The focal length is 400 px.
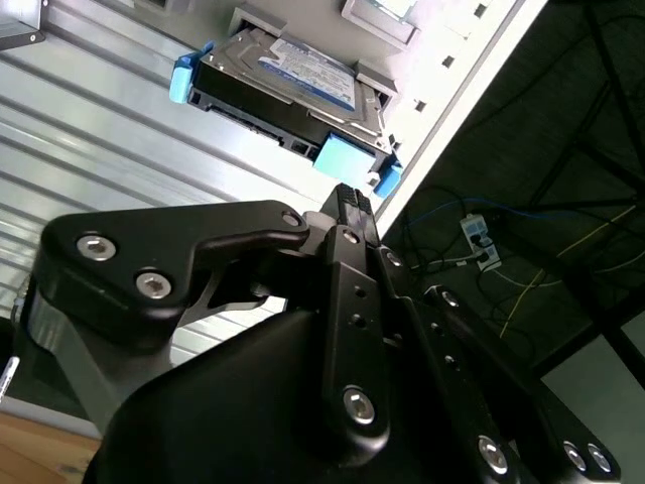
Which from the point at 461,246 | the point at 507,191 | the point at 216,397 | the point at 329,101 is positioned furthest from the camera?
the point at 461,246

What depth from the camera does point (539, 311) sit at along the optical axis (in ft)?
5.029

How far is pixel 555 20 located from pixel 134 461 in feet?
4.229

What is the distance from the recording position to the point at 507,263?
1416mm

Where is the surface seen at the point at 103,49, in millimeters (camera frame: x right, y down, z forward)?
(-179, -156, 324)

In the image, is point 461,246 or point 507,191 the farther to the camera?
point 461,246

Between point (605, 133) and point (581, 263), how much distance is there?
48.2 cm

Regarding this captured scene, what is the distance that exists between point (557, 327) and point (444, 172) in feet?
2.796

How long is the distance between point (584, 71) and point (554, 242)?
561mm

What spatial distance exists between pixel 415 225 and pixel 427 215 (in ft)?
0.178

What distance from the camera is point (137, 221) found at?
8.3 cm

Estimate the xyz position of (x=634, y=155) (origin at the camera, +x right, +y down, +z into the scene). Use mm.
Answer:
(935, -252, 1177)

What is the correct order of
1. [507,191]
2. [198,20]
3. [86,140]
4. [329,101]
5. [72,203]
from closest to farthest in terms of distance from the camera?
[329,101] → [198,20] → [86,140] → [72,203] → [507,191]

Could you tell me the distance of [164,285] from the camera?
7.3 centimetres

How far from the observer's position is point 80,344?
68 mm

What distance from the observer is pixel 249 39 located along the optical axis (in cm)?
23.6

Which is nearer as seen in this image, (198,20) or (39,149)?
(198,20)

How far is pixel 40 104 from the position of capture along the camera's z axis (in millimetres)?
351

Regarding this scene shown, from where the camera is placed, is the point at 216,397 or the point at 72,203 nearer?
the point at 216,397

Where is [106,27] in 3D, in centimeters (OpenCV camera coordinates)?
(-17.1, -16.9, 31.4)

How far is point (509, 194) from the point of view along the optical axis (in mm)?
1277

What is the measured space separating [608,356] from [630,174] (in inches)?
34.46

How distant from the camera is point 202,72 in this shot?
0.591 ft
